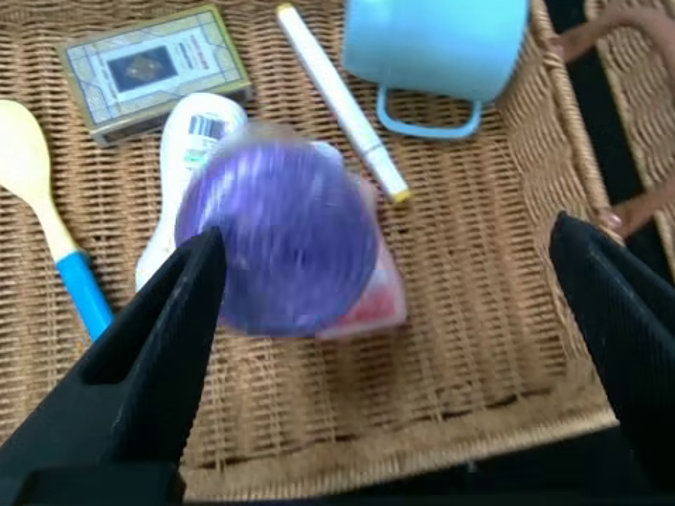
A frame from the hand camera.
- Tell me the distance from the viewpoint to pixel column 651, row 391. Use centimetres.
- ~8.1cm.
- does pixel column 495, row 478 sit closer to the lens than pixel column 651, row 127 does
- Yep.
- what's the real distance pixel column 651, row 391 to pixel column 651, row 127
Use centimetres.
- ~30.4cm.
